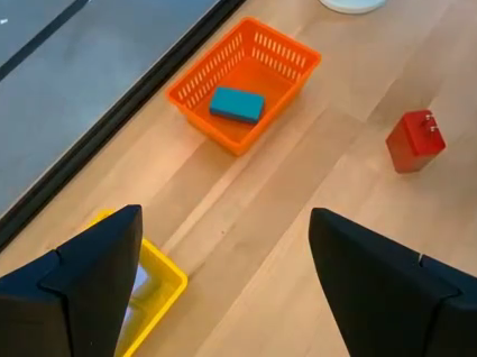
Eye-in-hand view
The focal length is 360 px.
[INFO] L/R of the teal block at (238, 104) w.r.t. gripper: right
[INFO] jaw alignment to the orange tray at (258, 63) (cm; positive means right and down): (7.8, -1.0)
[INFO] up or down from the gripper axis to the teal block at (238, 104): down
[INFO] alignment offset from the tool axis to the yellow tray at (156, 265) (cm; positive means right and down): (-4.5, 16.8)
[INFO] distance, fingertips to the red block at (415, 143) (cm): 32.7
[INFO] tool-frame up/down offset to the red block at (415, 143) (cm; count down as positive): 5.2
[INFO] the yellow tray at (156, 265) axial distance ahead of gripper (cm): 20.7
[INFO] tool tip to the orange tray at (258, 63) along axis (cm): 40.0
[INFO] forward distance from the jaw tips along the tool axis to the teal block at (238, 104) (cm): 33.8
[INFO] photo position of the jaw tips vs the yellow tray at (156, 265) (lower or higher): higher
